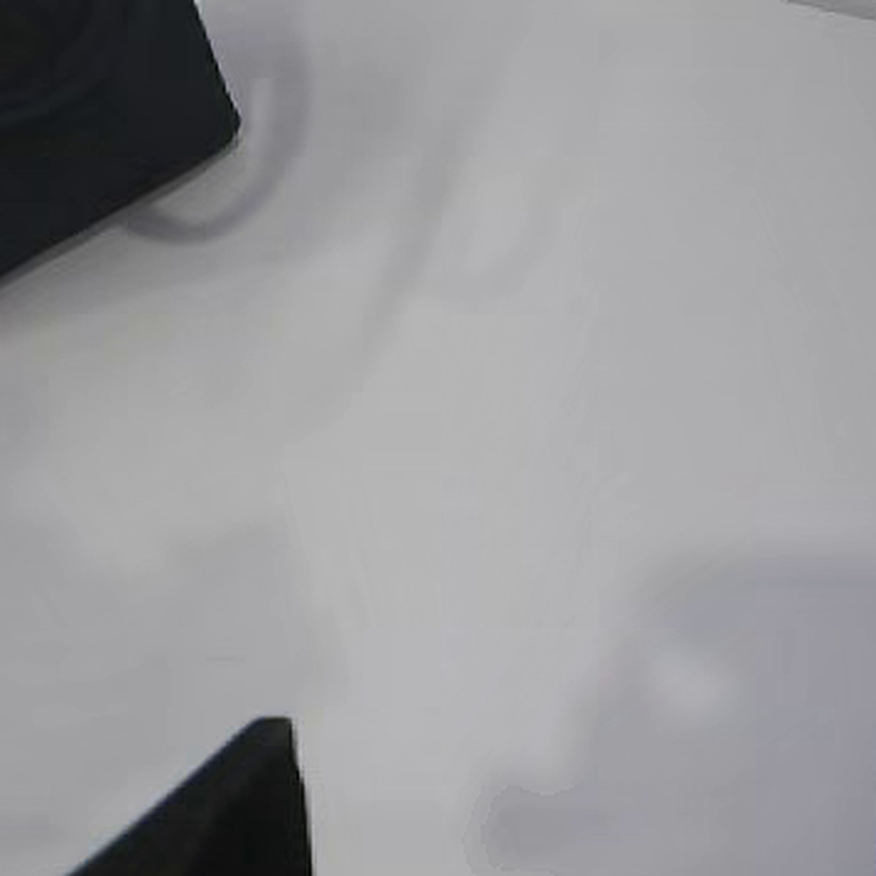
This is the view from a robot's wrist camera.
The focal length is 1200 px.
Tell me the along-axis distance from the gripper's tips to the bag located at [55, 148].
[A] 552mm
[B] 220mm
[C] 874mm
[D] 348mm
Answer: [D] 348mm
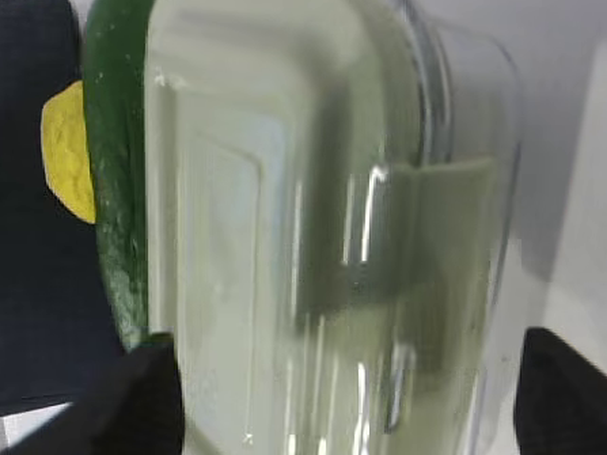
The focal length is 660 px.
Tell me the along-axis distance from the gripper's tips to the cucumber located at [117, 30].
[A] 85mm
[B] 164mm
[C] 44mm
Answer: [B] 164mm
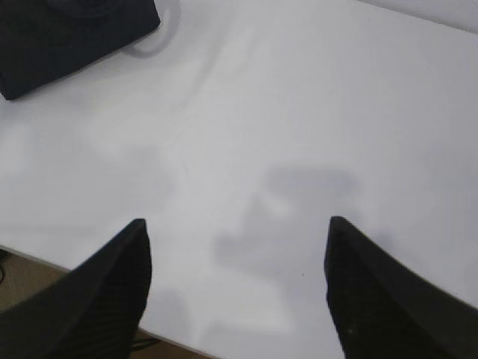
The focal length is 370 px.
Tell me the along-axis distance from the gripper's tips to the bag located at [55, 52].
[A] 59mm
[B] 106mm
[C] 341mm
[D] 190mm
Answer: [C] 341mm
